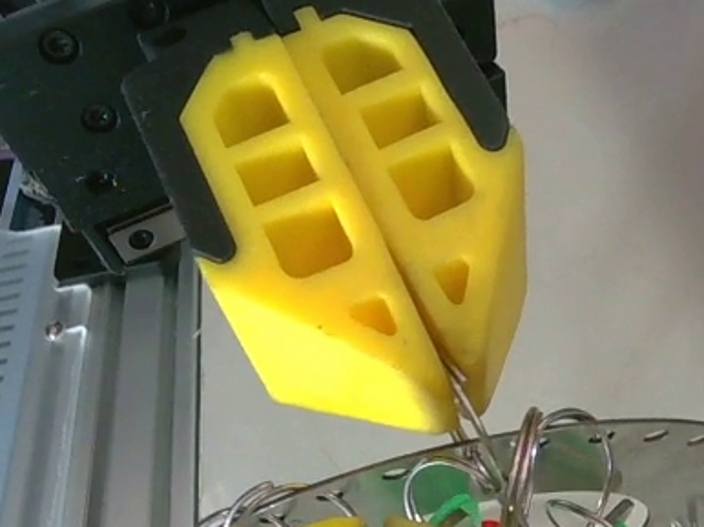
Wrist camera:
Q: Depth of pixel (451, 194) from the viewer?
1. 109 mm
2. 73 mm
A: 1
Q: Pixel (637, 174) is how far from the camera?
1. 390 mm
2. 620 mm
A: 1
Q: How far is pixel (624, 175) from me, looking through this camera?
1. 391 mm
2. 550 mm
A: 1
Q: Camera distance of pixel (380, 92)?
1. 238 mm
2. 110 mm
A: 2
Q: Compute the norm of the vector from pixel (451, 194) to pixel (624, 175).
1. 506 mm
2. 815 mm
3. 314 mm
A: 3
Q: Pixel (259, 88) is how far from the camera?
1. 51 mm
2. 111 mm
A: 2
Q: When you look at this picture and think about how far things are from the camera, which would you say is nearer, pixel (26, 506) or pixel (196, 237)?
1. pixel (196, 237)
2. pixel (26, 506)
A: 1
